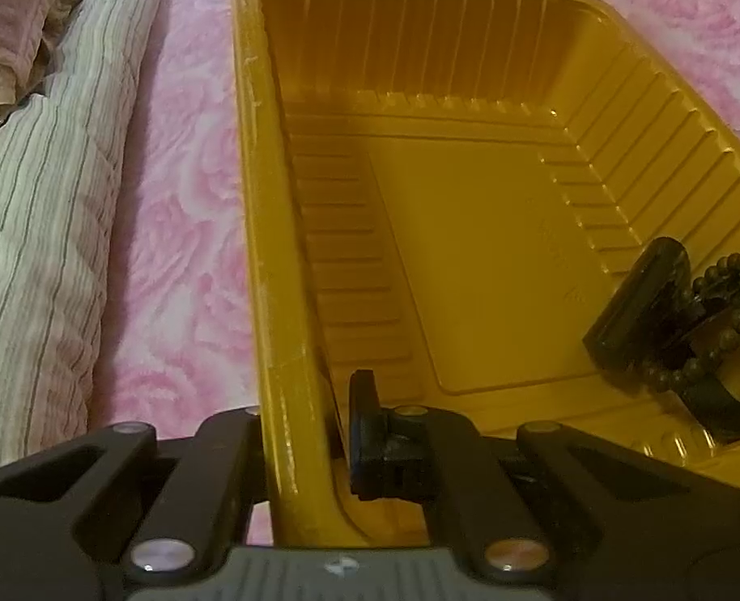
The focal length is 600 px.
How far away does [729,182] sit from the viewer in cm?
22.2

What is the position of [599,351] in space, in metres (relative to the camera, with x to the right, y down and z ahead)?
(0.084, 0.020, 0.210)

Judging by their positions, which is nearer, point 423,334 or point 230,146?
point 423,334

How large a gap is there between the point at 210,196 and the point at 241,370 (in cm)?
15.7

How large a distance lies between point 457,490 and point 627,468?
0.025m

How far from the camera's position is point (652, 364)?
20.8 cm

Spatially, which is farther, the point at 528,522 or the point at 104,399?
the point at 104,399

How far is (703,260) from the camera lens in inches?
9.19

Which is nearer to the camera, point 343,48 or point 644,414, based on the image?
point 644,414

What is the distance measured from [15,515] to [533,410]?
0.171 meters

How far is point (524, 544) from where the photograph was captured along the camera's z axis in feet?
0.212

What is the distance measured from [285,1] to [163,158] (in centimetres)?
26.7

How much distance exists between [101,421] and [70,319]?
6.4cm

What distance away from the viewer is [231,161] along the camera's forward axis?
433 millimetres

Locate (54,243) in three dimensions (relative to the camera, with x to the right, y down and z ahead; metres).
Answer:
(-0.203, -0.033, 0.351)

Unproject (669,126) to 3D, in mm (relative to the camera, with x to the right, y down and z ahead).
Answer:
(143, -79, 252)

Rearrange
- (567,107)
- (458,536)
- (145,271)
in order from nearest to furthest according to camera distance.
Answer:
(458,536)
(567,107)
(145,271)

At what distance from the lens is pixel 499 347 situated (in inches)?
8.40

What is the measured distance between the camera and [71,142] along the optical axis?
16.31 inches

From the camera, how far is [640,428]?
7.86 inches

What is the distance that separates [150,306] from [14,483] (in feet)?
1.064

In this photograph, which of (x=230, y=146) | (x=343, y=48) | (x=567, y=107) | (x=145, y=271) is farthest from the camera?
(x=230, y=146)

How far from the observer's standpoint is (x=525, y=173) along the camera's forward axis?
28.1 cm
